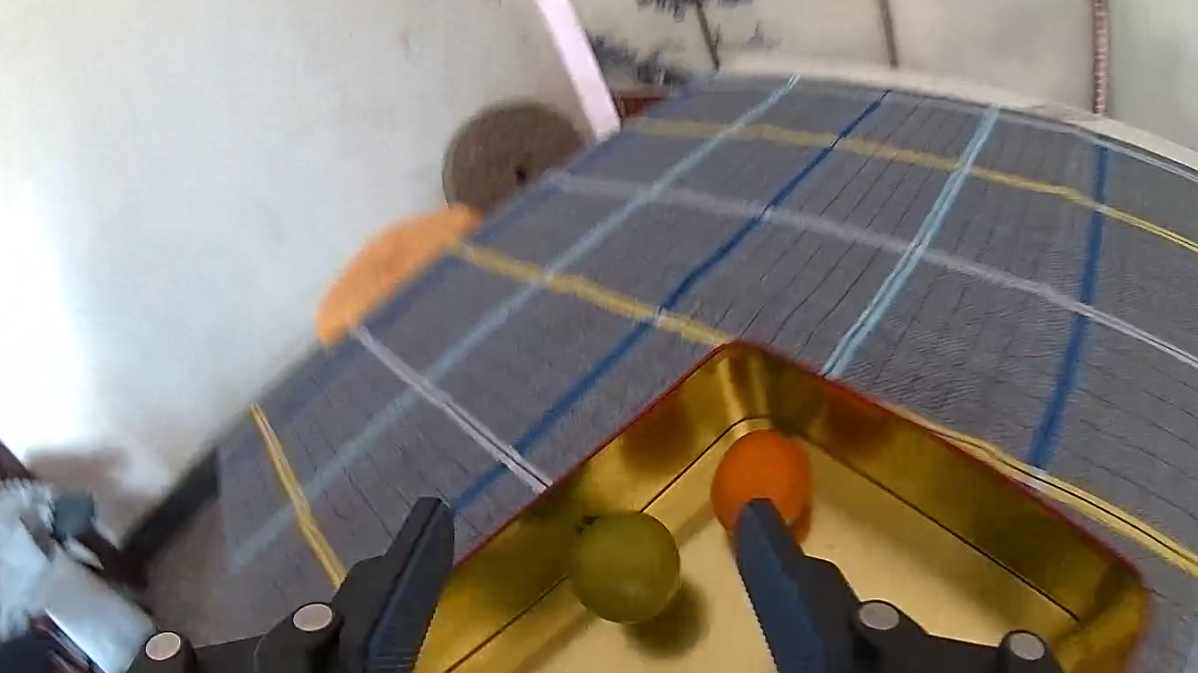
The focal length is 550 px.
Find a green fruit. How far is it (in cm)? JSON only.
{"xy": [623, 567], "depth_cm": 16.4}
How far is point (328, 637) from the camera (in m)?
0.07
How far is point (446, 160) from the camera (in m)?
1.51
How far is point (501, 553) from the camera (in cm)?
17.9
